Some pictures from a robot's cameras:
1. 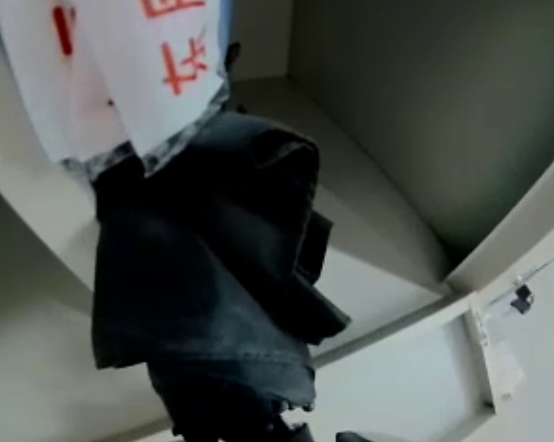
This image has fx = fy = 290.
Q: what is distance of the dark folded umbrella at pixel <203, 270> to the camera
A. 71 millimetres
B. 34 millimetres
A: A
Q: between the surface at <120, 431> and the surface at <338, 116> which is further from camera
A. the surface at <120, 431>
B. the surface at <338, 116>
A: B
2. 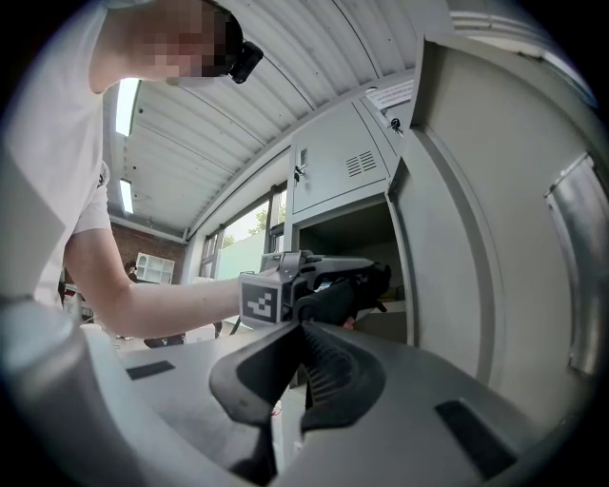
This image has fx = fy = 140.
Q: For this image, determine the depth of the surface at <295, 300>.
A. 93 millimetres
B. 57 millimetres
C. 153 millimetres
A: C
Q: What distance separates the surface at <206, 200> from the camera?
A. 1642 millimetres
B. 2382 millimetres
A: B
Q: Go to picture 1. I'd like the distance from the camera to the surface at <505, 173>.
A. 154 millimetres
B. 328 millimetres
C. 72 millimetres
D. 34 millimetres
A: A
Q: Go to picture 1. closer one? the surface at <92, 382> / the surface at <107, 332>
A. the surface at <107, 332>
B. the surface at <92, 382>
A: A
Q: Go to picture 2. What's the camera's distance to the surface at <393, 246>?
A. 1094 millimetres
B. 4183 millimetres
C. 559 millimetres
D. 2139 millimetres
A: C
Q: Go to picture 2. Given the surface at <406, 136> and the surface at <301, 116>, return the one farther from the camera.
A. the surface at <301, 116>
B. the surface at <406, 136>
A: A
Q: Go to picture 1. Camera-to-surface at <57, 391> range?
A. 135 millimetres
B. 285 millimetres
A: A
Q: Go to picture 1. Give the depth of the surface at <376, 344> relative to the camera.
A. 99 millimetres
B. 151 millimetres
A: B
